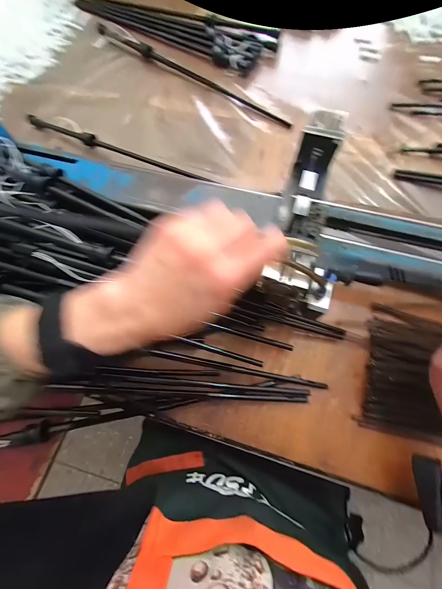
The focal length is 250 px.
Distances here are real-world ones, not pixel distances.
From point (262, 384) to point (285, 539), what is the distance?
0.187 m

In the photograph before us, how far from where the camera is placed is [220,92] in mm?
573

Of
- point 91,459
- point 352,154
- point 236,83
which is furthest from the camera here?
point 91,459

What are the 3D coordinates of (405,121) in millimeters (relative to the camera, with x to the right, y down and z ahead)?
(393, -369, 528)

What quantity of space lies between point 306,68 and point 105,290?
2.497ft

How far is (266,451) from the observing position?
0.362 meters

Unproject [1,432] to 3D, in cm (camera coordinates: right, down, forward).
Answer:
(-28.3, 17.7, 31.9)

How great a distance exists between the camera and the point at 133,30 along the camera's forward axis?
2.089ft

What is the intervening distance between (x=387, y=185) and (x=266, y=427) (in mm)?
490

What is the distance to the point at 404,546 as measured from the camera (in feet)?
2.611

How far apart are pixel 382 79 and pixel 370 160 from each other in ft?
0.805

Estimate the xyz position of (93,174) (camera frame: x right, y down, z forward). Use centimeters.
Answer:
(-22.0, -20.7, 42.5)

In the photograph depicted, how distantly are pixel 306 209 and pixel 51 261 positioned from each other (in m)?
0.352

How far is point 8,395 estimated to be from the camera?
0.177 meters

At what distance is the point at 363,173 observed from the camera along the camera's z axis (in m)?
0.489

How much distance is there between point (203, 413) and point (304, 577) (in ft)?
0.706

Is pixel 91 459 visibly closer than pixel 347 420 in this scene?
No

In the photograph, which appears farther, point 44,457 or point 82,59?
point 82,59

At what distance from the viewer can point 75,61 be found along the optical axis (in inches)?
24.19

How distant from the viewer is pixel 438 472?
28.4 cm

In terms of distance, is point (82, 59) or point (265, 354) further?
point (82, 59)

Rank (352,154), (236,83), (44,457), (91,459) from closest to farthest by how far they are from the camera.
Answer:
(44,457), (352,154), (236,83), (91,459)

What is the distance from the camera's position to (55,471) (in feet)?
2.856
